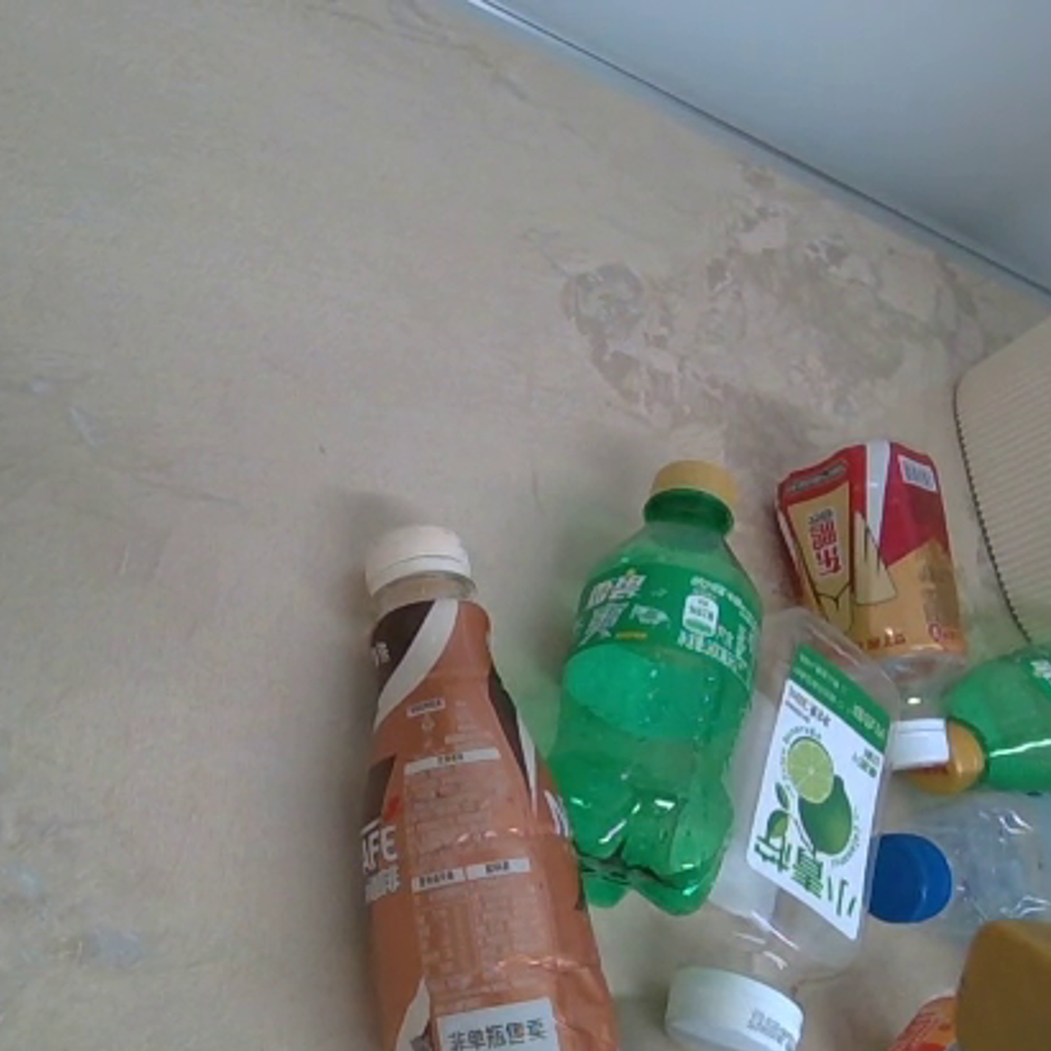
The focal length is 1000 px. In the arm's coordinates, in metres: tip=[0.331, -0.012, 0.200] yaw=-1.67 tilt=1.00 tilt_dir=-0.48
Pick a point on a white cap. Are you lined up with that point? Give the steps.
White cap: pixel (724, 1016)
Where the gripper would land if it went straight down: (64, 1028)
Error right in the image: about 0.184 m
Error up in the image: about 0.007 m
Image right, in the arm's axes = (cos(yaw), sin(yaw)) = (cos(-1.67), sin(-1.67)) = (-0.099, -0.995)
Image up, in the arm's axes = (-sin(yaw), cos(yaw)) = (0.995, -0.099)
Move = error right * image right + error up * image up = 0.184 * (-0.099, -0.995) + 0.007 * (0.995, -0.099) = (-0.011, -0.184) m
Target = tip + move = (0.331, -0.012) + (-0.011, -0.184) = (0.320, -0.196) m
Distance to move = sqrt((-0.011)^2 + (-0.184)^2) = 0.184 m
Lined up (within 0.02 m)? 0.184 >= 0.02, so no
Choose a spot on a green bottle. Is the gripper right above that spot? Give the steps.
Green bottle: pixel (663, 658)
Where the gripper would land if it went straight down: (64, 1028)
Error right in the image: about 0.149 m
Error up in the image: about 0.108 m
Image right, in the arm's axes = (cos(yaw), sin(yaw)) = (cos(-1.67), sin(-1.67)) = (-0.099, -0.995)
Image up, in the arm's axes = (-sin(yaw), cos(yaw)) = (0.995, -0.099)
Move = error right * image right + error up * image up = 0.149 * (-0.099, -0.995) + 0.108 * (0.995, -0.099) = (0.093, -0.159) m
Target = tip + move = (0.331, -0.012) + (0.093, -0.159) = (0.424, -0.171) m
Distance to move = sqrt(0.093^2 + (-0.159)^2) = 0.184 m
Lined up (within 0.02 m)? 0.184 >= 0.02, so no
